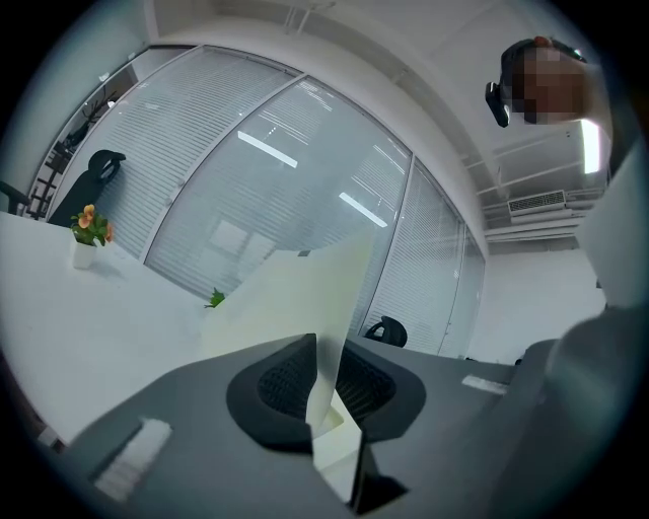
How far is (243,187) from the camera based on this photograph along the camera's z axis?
583mm

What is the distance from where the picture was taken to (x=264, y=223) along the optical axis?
0.616m

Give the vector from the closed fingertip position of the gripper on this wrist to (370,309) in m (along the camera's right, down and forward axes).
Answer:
(0.251, 0.233, 0.689)

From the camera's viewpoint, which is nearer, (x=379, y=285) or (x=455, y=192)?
(x=379, y=285)

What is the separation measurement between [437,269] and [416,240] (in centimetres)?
35.2

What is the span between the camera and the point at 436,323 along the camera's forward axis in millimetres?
1023

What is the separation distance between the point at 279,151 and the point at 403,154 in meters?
0.983

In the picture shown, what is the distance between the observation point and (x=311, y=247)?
2.282 ft

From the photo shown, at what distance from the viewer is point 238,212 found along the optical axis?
1.887 feet

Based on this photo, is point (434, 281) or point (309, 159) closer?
point (309, 159)

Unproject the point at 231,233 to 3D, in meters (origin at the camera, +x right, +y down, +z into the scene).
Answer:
(-0.376, -0.100, 0.563)

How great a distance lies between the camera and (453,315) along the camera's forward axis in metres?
1.128

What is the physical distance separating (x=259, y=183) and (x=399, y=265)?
0.898 metres

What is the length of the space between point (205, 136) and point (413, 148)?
1492 mm

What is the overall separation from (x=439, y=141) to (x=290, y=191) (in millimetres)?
1997

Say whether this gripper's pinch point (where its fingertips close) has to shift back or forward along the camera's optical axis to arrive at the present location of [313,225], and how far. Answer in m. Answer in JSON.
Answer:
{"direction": "forward", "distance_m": 0.593}

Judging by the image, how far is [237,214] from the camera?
22.57 inches

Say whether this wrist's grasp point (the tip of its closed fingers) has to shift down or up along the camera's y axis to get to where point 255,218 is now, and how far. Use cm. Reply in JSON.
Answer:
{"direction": "up", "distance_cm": 22.2}

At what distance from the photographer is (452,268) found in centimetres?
117.5

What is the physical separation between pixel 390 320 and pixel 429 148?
5.498ft

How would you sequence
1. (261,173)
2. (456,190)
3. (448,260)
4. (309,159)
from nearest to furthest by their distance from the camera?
(261,173) < (309,159) < (448,260) < (456,190)

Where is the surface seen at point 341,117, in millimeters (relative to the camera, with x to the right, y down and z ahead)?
(117, -950, 801)

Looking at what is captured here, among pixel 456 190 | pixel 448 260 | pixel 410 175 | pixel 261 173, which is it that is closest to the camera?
pixel 261 173

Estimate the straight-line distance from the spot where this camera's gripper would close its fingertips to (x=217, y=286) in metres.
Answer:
0.611

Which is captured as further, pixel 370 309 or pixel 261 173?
pixel 370 309

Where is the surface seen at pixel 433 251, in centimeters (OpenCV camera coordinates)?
(87.6, -5.0, 106.3)

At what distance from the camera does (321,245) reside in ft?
2.346
